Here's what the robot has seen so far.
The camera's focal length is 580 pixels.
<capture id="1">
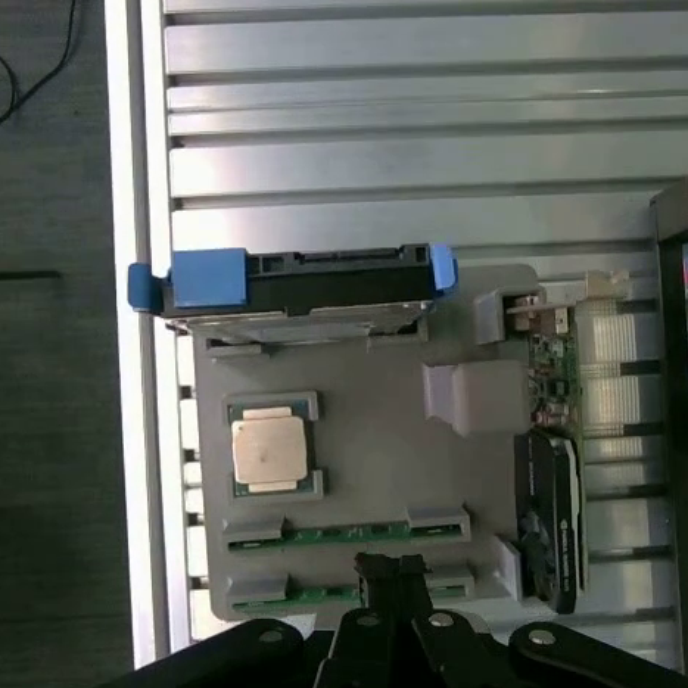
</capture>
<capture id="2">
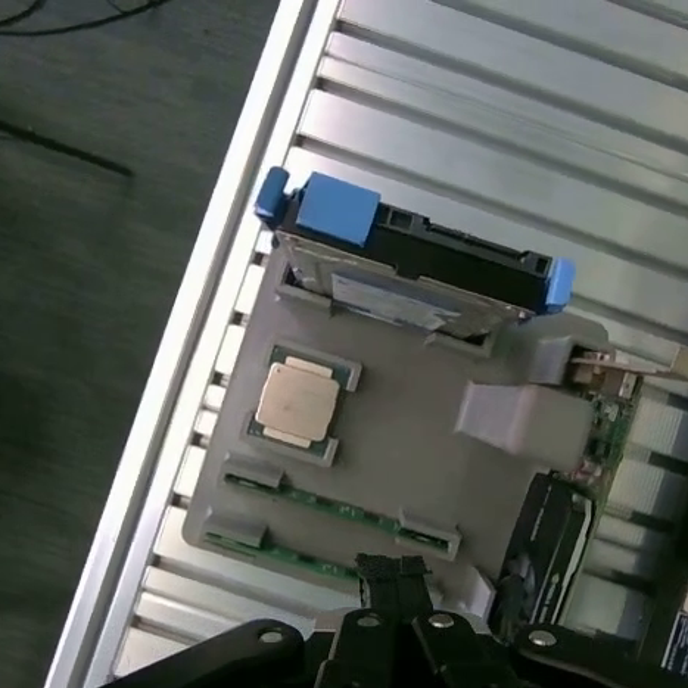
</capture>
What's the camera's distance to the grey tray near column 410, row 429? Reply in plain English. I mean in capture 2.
Its depth is about 14.1 inches.
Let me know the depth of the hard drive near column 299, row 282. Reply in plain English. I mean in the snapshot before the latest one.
Estimated at 8.4 inches.
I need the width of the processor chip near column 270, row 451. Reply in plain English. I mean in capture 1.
I'd put it at 1.7 inches.
